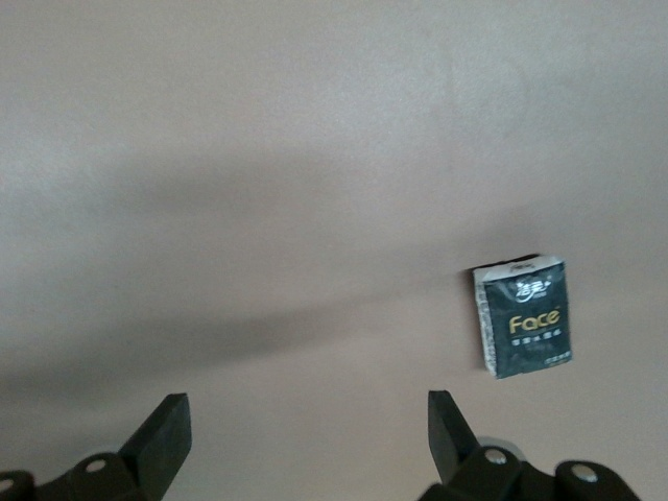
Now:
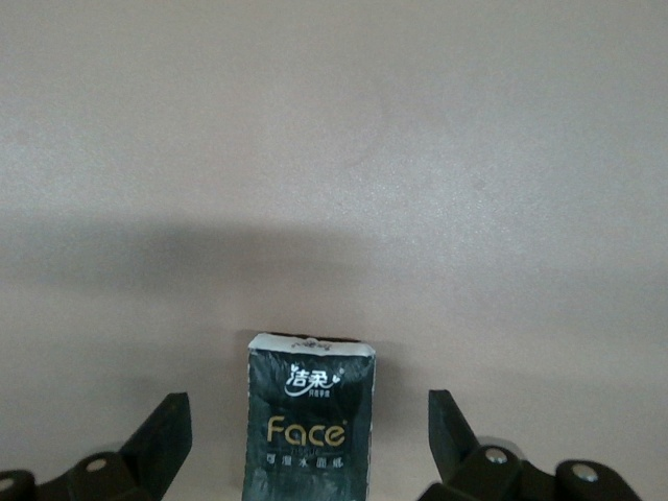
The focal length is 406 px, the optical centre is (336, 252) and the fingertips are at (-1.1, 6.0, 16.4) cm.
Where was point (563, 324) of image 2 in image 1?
out of view
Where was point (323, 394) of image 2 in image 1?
[541, 294]
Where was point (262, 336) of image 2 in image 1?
[484, 271]
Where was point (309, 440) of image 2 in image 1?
[539, 324]
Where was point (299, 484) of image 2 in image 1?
[534, 352]
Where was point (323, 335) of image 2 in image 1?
[513, 257]
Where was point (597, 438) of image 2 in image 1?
out of view
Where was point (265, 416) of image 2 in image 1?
[506, 319]
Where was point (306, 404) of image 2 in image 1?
[532, 304]
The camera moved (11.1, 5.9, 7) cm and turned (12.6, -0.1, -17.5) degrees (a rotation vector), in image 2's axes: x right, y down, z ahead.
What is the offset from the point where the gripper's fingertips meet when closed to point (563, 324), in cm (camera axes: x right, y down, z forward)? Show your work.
Same point in image 1: out of view, so can't triangulate
Depth ≈ 19.1 cm
Right of the camera = (x − centre x) × depth ÷ focal length = (563 − 336) × 19.1 ÷ 406 = 10.7 cm
Down from the camera = (y − centre y) × depth ÷ focal length = (324 − 252) × 19.1 ÷ 406 = 3.4 cm
Offset = (right, down, depth) − fingertips = (10.7, 3.4, 19.1) − (-1.1, 6.0, 16.4) = (11.8, -2.6, 2.7) cm
Would the fingertips close on that exact spot? no
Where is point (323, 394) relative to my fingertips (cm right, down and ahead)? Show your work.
Same point in image 1: (541, 294)
Lens distortion: small
Without the rotation = (541, 294) rotated by (-12.6, 0.1, 17.5) degrees = (518, 452)
Parallax in x = 518 − 323 = 195 px
Pixels from centre = 518 − 336 = 182 px
Depth = (focal length × move right − pixels from centre × move ahead) ÷ parallax = (406 × 11.1 − 182 × 7) ÷ 195 = (4506.6 − 1274) ÷ 195 = 3232.6 ÷ 195 = 16.6 cm
Right of the camera = (x − centre x) × depth ÷ focal length = (323 − 336) × 16.6 ÷ 406 = -0.5 cm
Down from the camera = (y − centre y) × depth ÷ focal length = (394 − 252) × 16.6 ÷ 406 = 5.8 cm
Offset = (right, down, depth) − fingertips = (-0.5, 5.8, 16.6) − (-1.1, 6.0, 16.4) = (0.6, -0.2, 0.2) cm
Would the fingertips close on that exact spot? yes
